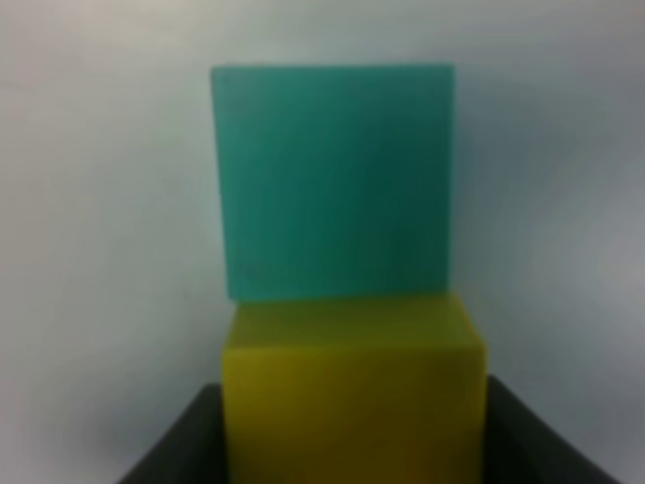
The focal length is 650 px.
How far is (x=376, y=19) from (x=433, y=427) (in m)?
0.09

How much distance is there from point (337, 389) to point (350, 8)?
0.08 meters

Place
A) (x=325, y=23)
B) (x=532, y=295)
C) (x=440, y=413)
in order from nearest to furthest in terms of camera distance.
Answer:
(x=440, y=413)
(x=325, y=23)
(x=532, y=295)

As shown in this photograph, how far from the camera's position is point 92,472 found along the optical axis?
0.16m

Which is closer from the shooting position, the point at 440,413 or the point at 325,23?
the point at 440,413

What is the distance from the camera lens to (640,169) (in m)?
0.15

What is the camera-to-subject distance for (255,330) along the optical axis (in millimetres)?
112

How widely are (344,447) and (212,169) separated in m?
0.07

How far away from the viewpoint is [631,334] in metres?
0.17

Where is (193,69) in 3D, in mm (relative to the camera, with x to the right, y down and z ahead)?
(-27, -36, 139)

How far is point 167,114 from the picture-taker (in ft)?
0.46

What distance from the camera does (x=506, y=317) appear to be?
0.16m

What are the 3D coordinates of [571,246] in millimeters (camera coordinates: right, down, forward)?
(60, 1, 158)

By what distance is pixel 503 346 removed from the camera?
0.536 feet

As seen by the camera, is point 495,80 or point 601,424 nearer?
point 495,80

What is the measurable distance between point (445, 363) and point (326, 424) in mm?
21

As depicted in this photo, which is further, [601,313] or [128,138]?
[601,313]

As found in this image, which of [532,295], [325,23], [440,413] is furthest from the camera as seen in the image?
[532,295]

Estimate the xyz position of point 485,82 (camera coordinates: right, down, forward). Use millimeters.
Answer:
(36, -35, 146)

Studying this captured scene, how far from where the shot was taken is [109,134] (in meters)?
0.14

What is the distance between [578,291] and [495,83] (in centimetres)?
5.5

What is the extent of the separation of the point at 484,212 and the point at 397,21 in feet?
0.16

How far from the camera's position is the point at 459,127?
148mm
